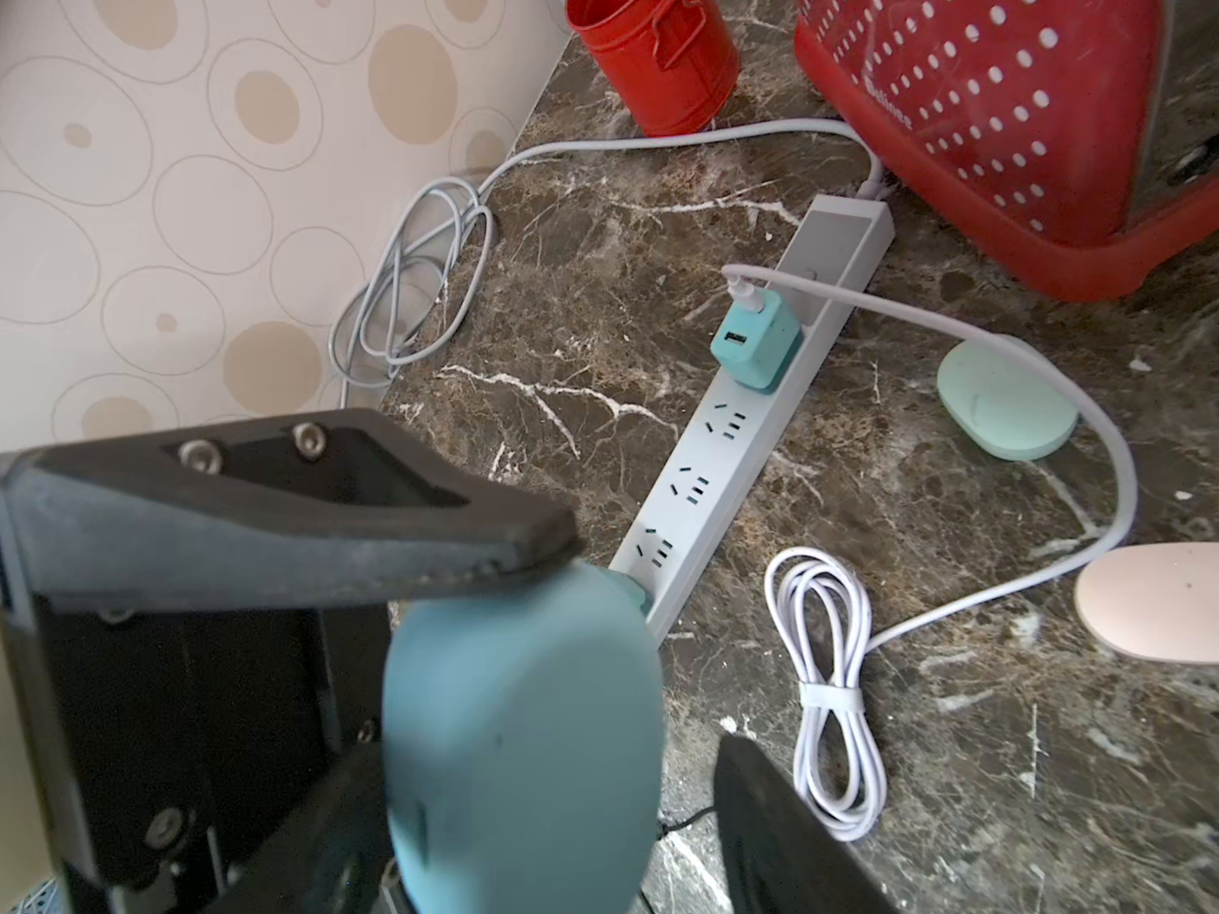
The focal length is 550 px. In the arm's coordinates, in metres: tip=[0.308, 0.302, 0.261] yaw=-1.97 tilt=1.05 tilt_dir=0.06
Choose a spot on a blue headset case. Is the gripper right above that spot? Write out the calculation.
Blue headset case: pixel (523, 752)
Going straight down, the gripper lands at: (857, 744)
Gap right in the picture ≈ 0.011 m (measured parallel to the ground, though from here the point appears left of the landing spot)
Gap up in the picture ≈ 0.004 m
Picture right, in the arm's axes = (cos(yaw), sin(yaw)) = (cos(-1.97), sin(-1.97)) = (-0.389, -0.921)
Picture up, in the arm's axes = (-sin(yaw), cos(yaw)) = (0.921, -0.389)
Move = gap right × picture right + gap up × picture up = 0.011 × (-0.389, -0.921) + 0.004 × (0.921, -0.389) = (-0.001, -0.012) m
Goal = tip + move = (0.308, 0.302) + (-0.001, -0.012) = (0.307, 0.290) m
Length of the move = √((-0.001)² + (-0.012)²) = 0.012 m
Lined up (within 0.02 m)? 0.012 < 0.02, so yes
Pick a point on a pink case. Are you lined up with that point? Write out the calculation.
Pink case: pixel (1198, 601)
Going straight down, the gripper lands at: (857, 744)
Gap right in the picture ≈ 0.126 m
Gap up in the picture ≈ 0.047 m
Picture right, in the arm's axes = (cos(yaw), sin(yaw)) = (cos(-1.97), sin(-1.97)) = (-0.389, -0.921)
Picture up, in the arm's axes = (-sin(yaw), cos(yaw)) = (0.921, -0.389)
Move = gap right × picture right + gap up × picture up = 0.126 × (-0.389, -0.921) + 0.047 × (0.921, -0.389) = (-0.006, -0.134) m
Goal = tip + move = (0.308, 0.302) + (-0.006, -0.134) = (0.302, 0.168) m
Length of the move = √((-0.006)² + (-0.134)²) = 0.134 m
Lined up (within 0.02 m)? 0.134 ≥ 0.02, so no
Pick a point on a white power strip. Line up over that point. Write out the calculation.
White power strip: pixel (774, 402)
Going straight down, the gripper lands at: (857, 744)
Gap right in the picture ≈ -0.006 m
Gap up in the picture ≈ 0.167 m
Picture right, in the arm's axes = (cos(yaw), sin(yaw)) = (cos(-1.97), sin(-1.97)) = (-0.389, -0.921)
Picture up, in the arm's axes = (-sin(yaw), cos(yaw)) = (0.921, -0.389)
Move = gap right × picture right + gap up × picture up = -0.006 × (-0.389, -0.921) + 0.167 × (0.921, -0.389) = (0.156, -0.059) m
Goal = tip + move = (0.308, 0.302) + (0.156, -0.059) = (0.464, 0.243) m
Length of the move = √(0.156² + (-0.059)²) = 0.167 m
Already lined up (within 0.02 m)? 0.167 ≥ 0.02, so no
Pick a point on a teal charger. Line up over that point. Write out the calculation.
Teal charger: pixel (757, 342)
Going straight down, the gripper lands at: (857, 744)
Gap right in the picture ≈ 0.002 m
Gap up in the picture ≈ 0.177 m
Picture right, in the arm's axes = (cos(yaw), sin(yaw)) = (cos(-1.97), sin(-1.97)) = (-0.389, -0.921)
Picture up, in the arm's axes = (-sin(yaw), cos(yaw)) = (0.921, -0.389)
Move = gap right × picture right + gap up × picture up = 0.002 × (-0.389, -0.921) + 0.177 × (0.921, -0.389) = (0.162, -0.071) m
Goal = tip + move = (0.308, 0.302) + (0.162, -0.071) = (0.470, 0.231) m
Length of the move = √(0.162² + (-0.071)²) = 0.177 m
Already lined up (within 0.02 m)? 0.177 ≥ 0.02, so no
